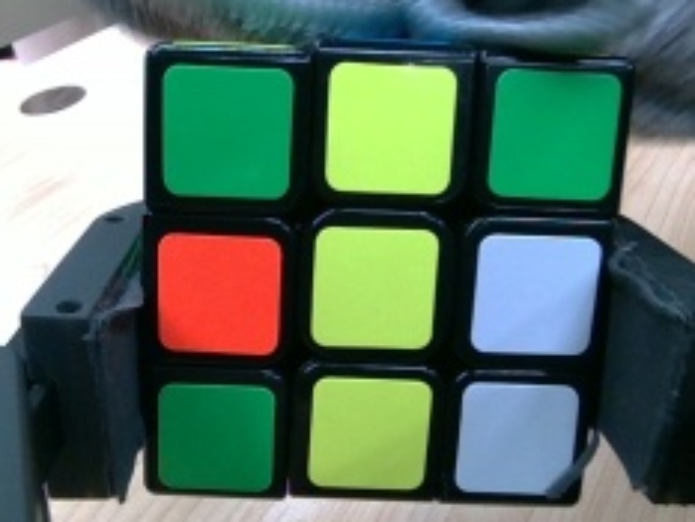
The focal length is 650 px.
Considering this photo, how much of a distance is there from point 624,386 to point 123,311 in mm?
63

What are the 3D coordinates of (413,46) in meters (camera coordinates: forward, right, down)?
(0.081, 0.008, -0.027)

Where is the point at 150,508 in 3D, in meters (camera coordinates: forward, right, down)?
(0.197, -0.061, 0.076)

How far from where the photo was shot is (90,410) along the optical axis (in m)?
0.072

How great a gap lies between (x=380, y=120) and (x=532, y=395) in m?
0.041

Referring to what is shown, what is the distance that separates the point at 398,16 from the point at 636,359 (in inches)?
2.29

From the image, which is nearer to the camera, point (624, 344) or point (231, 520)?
point (624, 344)

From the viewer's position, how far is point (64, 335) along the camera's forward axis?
0.229 ft

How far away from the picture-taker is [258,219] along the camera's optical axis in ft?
0.271

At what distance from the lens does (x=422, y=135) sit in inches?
3.21

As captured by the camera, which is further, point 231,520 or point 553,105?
point 231,520

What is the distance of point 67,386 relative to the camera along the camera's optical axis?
0.234 ft

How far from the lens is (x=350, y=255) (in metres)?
0.084

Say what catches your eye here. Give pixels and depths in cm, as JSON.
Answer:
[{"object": "colour cube", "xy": [380, 272], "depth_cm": 8.5}]

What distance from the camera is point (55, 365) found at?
7.1cm

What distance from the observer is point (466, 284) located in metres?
0.086

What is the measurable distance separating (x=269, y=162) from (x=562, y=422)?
0.170 feet

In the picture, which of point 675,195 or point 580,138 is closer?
point 580,138
